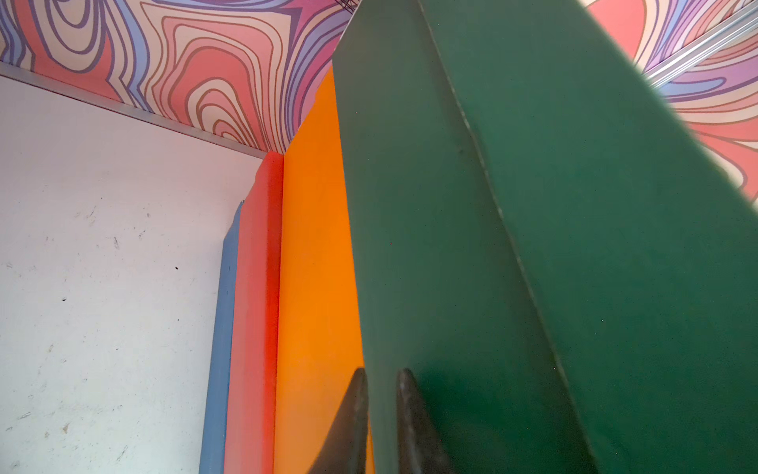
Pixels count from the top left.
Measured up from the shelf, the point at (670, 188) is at forty-seven centimetres.
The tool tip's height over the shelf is thirty-eight centimetres.
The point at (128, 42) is nine centimetres above the shelf.
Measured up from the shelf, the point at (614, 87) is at forty-seven centimetres.
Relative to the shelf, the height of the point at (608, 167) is forty-six centimetres.
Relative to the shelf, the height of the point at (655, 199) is forty-six centimetres.
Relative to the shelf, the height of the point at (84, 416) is zero centimetres.
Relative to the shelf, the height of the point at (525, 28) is forty-six centimetres.
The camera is forty-six centimetres above the shelf.
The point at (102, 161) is zero centimetres above the shelf.
